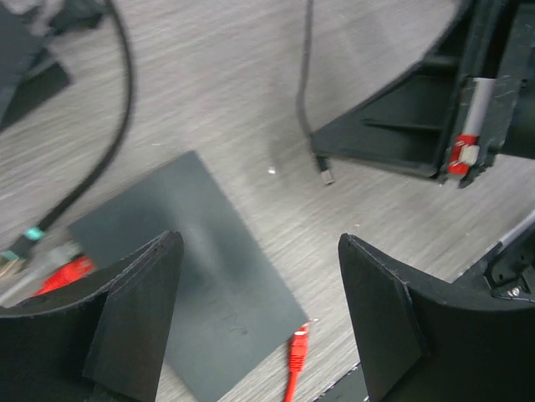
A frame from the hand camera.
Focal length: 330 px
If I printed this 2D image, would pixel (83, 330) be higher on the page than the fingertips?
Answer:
no
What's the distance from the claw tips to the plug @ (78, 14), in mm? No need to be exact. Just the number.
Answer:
212
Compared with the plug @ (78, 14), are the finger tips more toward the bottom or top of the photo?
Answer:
bottom
